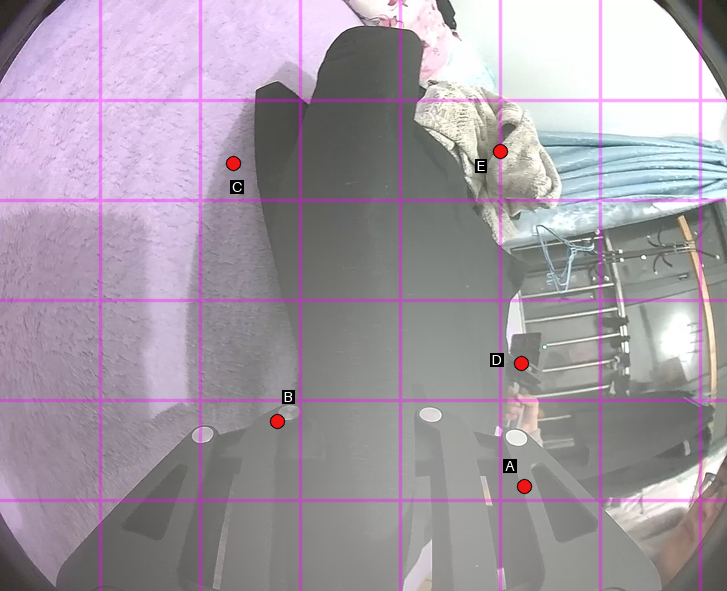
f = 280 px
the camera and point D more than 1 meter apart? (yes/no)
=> no
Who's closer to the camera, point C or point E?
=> Looks like point C.
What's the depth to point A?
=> It's 0.046 meters away.
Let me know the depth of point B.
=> It's about 0.078 meters away.
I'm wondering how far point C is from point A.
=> About 0.164 meters apart.
